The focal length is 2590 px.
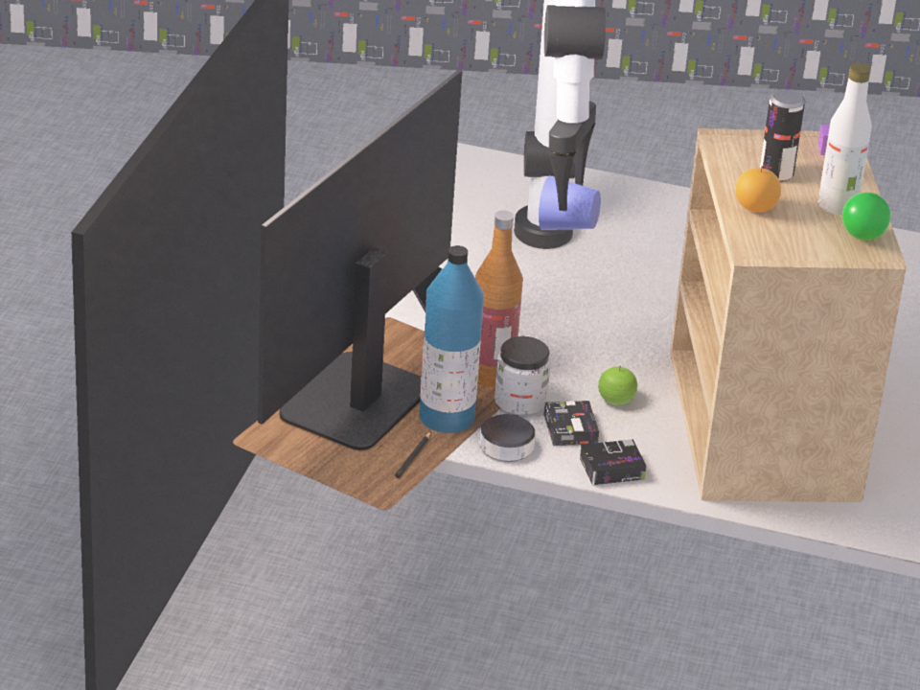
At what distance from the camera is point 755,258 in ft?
12.255

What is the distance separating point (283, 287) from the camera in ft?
12.290

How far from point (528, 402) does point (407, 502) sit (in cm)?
103.6

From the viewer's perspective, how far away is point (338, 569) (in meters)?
4.899

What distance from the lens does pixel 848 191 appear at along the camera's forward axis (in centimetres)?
382.7

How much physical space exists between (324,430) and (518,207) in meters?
0.777

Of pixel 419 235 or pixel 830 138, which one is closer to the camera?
pixel 830 138

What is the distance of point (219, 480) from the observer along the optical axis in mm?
4963

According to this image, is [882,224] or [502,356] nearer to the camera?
[882,224]

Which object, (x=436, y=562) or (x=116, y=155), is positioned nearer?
(x=436, y=562)

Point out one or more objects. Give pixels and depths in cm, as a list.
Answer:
- box [612, 462]: 397.5 cm

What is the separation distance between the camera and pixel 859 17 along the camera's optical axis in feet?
21.142

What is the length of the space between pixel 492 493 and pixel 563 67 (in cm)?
141.4

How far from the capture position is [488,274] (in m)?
4.064

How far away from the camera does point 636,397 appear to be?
13.679ft

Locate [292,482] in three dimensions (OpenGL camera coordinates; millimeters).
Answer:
(-330, -271, -5111)

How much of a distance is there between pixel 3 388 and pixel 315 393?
139.6 cm

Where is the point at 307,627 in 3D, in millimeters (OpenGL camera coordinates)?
(-281, -518, -4759)
